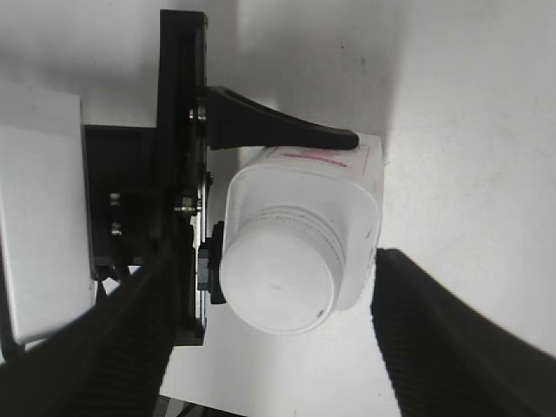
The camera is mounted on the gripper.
estimated 3D distance, point 148,49 to point 215,54 - 4 cm.
point 148,49 depth from viewpoint - 24 cm.
camera depth of point 36,73 - 27 cm.
